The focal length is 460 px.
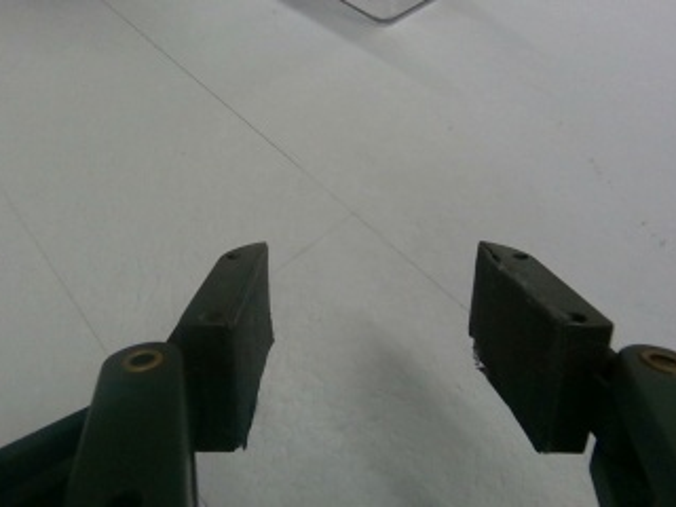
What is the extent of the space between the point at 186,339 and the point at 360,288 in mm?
88

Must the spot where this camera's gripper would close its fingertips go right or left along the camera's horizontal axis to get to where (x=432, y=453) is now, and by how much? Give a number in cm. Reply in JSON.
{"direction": "right", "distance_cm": 1.8}

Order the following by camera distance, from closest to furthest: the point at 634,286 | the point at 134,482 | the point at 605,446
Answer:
the point at 134,482
the point at 605,446
the point at 634,286

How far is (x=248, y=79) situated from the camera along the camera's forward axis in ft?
0.690

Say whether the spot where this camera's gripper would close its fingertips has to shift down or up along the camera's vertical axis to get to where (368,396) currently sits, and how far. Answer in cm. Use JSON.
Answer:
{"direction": "down", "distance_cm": 3.5}

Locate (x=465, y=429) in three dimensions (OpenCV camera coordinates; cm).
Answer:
(3.6, 4.9, 12.8)

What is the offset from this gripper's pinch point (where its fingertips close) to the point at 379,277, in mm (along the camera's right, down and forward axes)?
(7, 2, 42)

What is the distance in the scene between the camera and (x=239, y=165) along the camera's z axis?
7.15 inches

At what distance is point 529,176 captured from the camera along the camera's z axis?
0.587 feet

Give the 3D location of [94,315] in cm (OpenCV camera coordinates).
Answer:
(-7.9, 2.0, 14.6)

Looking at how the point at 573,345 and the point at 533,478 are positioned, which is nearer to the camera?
the point at 573,345

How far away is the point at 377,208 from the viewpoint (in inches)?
6.70

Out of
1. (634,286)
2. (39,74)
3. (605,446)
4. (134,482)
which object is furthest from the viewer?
(39,74)

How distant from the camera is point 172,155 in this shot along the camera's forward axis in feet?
0.605

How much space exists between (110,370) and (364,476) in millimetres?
82

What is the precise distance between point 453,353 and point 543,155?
0.314 feet

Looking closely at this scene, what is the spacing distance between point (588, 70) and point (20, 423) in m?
0.261

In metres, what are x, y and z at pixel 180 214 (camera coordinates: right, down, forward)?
(-0.058, -0.014, 0.168)

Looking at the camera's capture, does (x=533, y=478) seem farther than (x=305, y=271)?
No

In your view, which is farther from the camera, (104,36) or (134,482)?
(104,36)

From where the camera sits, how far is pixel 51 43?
0.225 m

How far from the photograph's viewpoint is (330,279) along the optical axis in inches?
6.07

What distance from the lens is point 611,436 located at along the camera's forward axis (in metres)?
0.065

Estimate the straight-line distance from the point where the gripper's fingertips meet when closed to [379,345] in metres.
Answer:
0.037

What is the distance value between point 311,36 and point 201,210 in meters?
0.115

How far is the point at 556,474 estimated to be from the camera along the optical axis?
4.82 inches

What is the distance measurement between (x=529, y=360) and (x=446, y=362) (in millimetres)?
63
